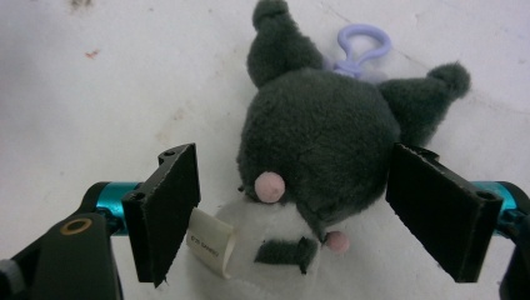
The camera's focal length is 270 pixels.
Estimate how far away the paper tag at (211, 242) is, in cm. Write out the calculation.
Physical size: about 1.5 cm
Edge pixels: (202, 261), (222, 221)
Apparent size = sqrt((222 - 202)^2 + (261 - 221)^2) = 45 px
Depth = focal length * physical size / apparent size = 270 * 1.5 / 45 = 9.0 cm
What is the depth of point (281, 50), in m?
0.110
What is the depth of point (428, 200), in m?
0.074
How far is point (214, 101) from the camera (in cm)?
15.9
